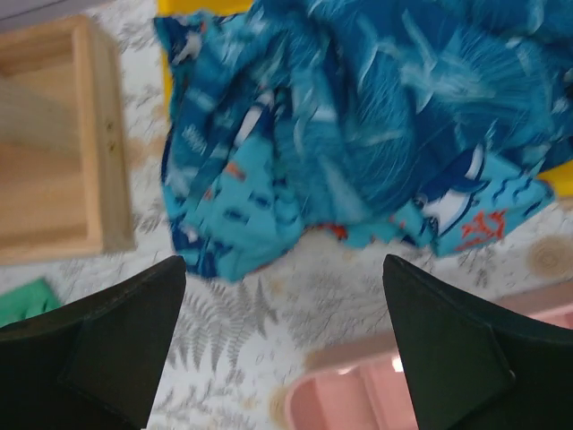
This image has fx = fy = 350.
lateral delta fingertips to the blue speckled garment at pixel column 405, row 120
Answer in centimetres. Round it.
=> 7 to the right
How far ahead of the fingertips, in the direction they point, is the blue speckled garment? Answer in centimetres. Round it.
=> 10
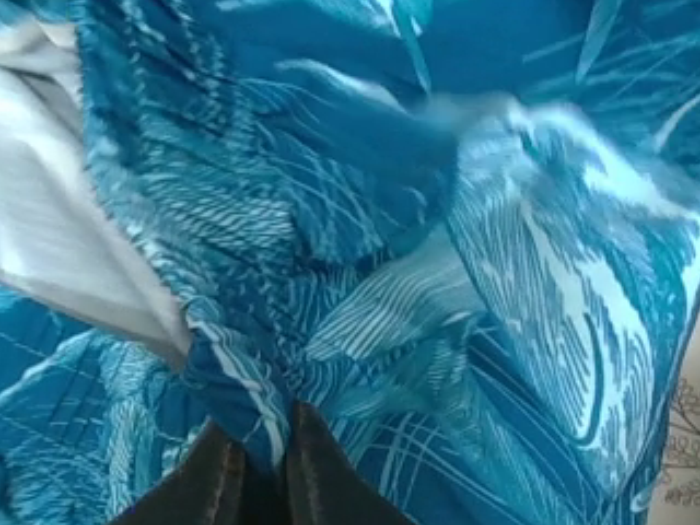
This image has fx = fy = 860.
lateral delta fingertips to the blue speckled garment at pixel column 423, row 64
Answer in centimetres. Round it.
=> 3 to the right
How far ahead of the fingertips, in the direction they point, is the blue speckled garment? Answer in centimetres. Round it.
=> 7
